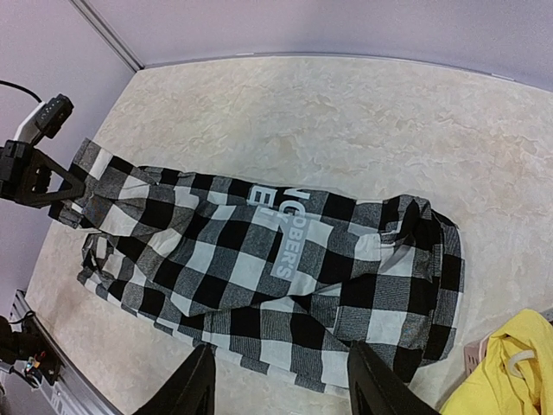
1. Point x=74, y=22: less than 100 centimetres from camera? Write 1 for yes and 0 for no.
1
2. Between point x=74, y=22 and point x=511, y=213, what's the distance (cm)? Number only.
99.2
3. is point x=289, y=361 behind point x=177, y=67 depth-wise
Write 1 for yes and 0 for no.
0
